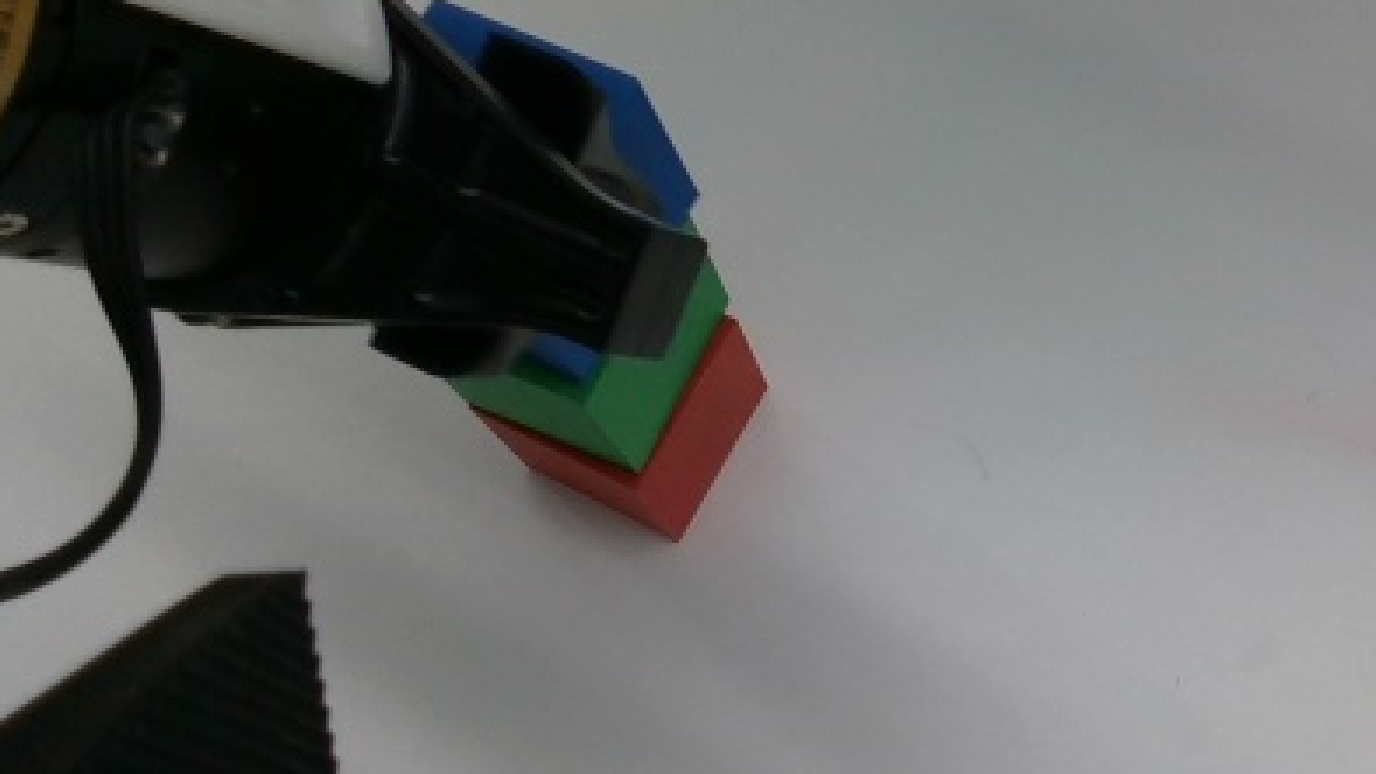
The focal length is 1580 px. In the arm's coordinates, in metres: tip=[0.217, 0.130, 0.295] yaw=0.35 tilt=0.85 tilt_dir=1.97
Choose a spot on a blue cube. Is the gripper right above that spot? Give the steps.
Blue cube: at (642, 141)
Going straight down, the gripper lands: below the image
Offset right in the image ≈ -0.062 m
Offset up in the image ≈ 0.139 m
Image right, in the arm's axes = (cos(yaw), sin(yaw)) = (cos(0.35), sin(0.35)) = (0.939, 0.343)
Image up, in the arm's axes = (-sin(yaw), cos(yaw)) = (-0.343, 0.939)
Move = offset right · image right + offset up · image up = -0.062 · (0.939, 0.343) + 0.139 · (-0.343, 0.939) = (-0.106, 0.109) m
Target = tip + move = (0.217, 0.130) + (-0.106, 0.109) = (0.111, 0.239) m
Length of the move = √((-0.106)² + 0.109²) = 0.152 m
Lined up (within 0.02 m)? 0.152 ≥ 0.02, so no
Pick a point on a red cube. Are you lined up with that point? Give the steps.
Red cube: at (684, 453)
Going straight down, the gripper lands: below the image
Offset right in the image ≈ -0.071 m
Offset up in the image ≈ 0.114 m
Image right, in the arm's axes = (cos(yaw), sin(yaw)) = (cos(0.35), sin(0.35)) = (0.939, 0.343)
Image up, in the arm's axes = (-sin(yaw), cos(yaw)) = (-0.343, 0.939)
Move = offset right · image right + offset up · image up = -0.071 · (0.939, 0.343) + 0.114 · (-0.343, 0.939) = (-0.106, 0.083) m
Target = tip + move = (0.217, 0.130) + (-0.106, 0.083) = (0.111, 0.213) m
Length of the move = √((-0.106)² + 0.083²) = 0.135 m
Lined up (within 0.02 m)? 0.135 ≥ 0.02, so no
